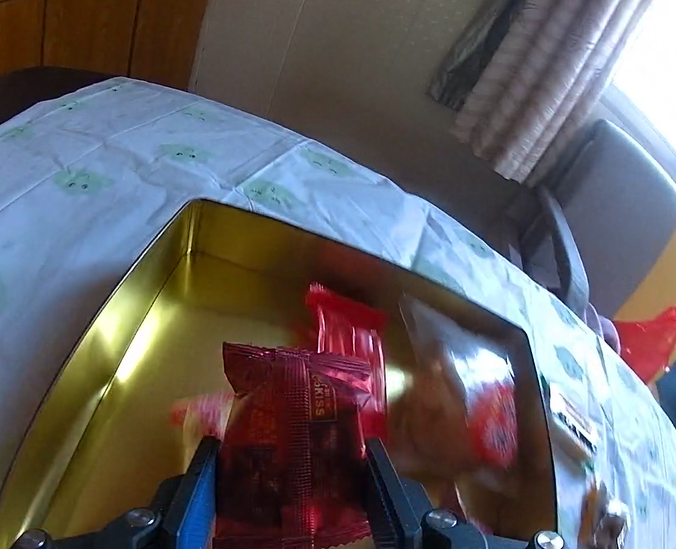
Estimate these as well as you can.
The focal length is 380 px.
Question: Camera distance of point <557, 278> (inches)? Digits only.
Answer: 38.5

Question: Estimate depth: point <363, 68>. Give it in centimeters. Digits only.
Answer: 122.3

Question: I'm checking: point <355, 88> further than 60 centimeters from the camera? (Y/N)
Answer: Y

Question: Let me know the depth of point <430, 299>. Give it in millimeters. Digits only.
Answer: 266

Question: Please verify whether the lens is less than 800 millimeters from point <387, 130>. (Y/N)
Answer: N

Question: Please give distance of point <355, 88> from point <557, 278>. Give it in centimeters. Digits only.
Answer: 93.5

